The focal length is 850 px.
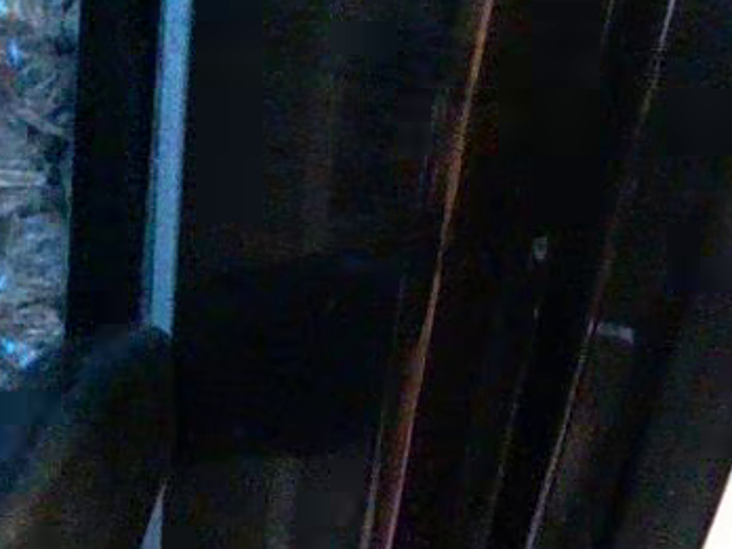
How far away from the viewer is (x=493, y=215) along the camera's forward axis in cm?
9.9

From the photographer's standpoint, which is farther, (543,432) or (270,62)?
(543,432)

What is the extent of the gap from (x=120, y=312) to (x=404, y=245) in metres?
0.04

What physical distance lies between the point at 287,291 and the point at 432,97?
0.086ft

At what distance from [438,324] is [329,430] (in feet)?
0.06

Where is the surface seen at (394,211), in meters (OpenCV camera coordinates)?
(0.003, -0.007, 0.091)

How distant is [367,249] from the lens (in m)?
0.09

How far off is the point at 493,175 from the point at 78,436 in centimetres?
5.3

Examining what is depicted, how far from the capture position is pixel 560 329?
0.11 metres

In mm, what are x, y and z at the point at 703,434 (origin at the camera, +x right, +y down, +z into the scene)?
(45, 21, 110)

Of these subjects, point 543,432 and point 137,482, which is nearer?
point 137,482

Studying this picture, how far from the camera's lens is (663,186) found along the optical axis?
98 millimetres

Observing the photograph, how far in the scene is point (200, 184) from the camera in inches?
3.56

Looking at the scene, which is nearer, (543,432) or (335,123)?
(335,123)

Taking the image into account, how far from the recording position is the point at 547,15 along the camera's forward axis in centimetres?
9.1

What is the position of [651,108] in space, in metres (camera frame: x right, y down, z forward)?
(0.032, -0.019, 0.096)

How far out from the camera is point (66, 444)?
69mm

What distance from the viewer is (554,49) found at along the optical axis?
9.2 centimetres

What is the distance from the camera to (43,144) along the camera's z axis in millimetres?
94

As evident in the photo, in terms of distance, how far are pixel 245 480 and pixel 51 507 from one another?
40mm
